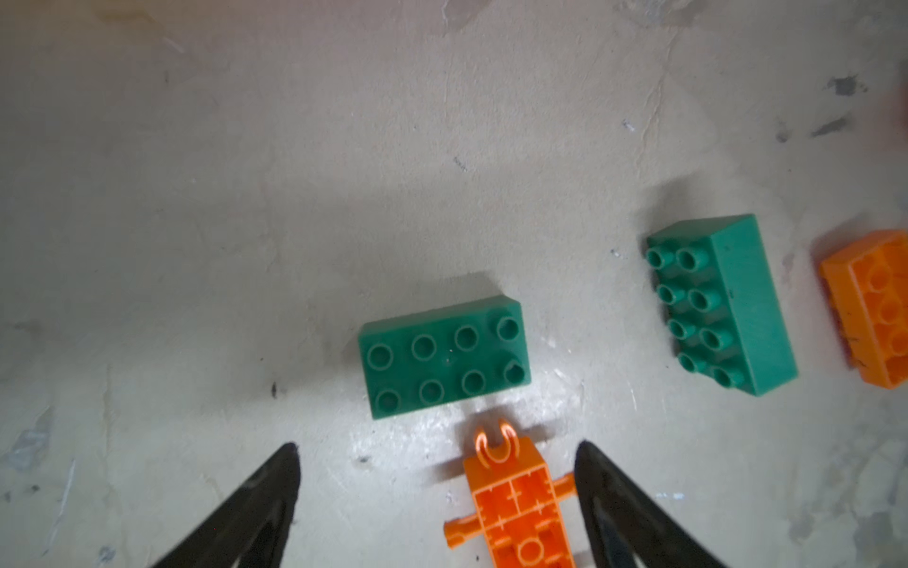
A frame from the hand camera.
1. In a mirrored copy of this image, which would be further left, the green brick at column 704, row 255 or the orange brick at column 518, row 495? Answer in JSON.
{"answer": "the green brick"}
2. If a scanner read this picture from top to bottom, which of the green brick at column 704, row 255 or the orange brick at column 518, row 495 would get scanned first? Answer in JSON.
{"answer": "the green brick"}
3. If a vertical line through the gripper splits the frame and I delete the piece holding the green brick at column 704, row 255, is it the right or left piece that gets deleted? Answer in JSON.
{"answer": "right"}
